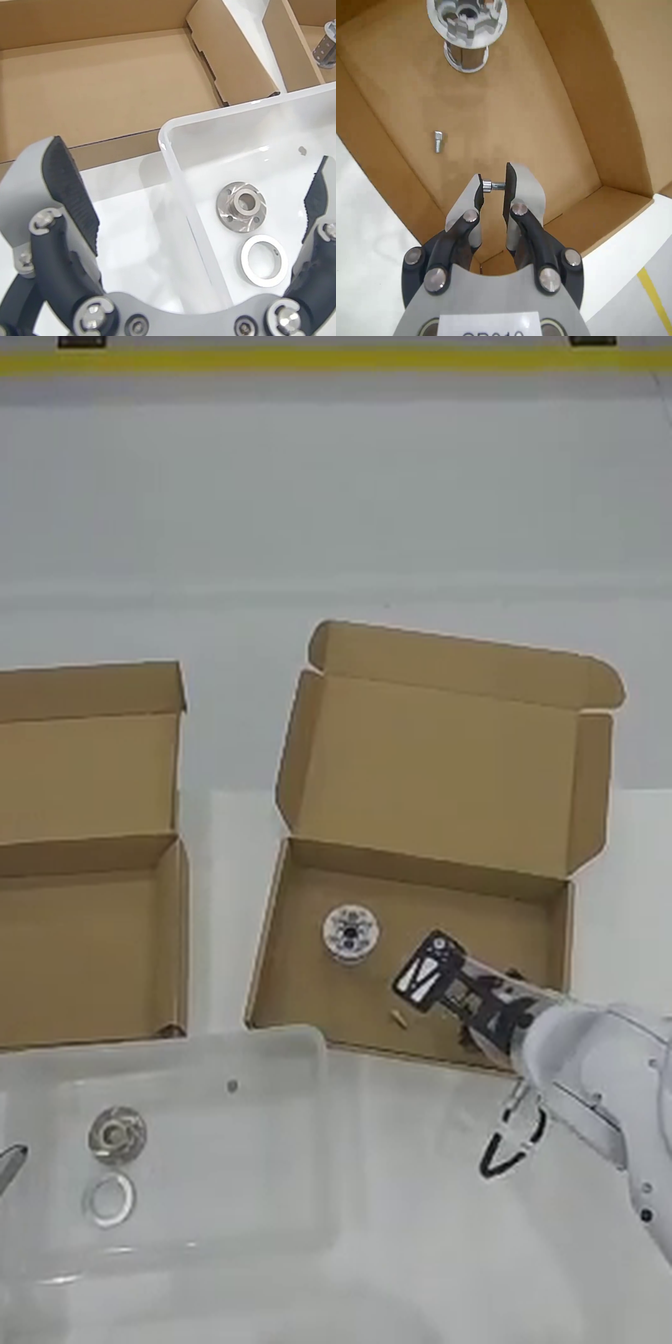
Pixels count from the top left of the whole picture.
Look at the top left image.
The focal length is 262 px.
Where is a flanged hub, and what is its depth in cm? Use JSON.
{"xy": [240, 206], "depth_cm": 28.4}
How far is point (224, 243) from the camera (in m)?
0.284
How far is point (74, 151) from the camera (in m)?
0.249
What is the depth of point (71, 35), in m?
0.372
